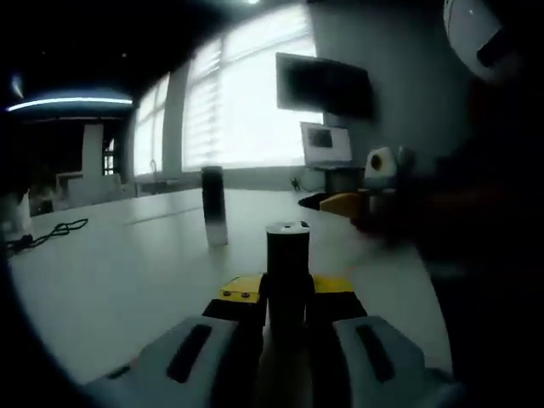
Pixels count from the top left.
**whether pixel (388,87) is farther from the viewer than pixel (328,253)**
yes

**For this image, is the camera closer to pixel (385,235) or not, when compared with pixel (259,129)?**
yes

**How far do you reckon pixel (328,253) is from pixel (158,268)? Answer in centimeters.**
around 22.8 cm

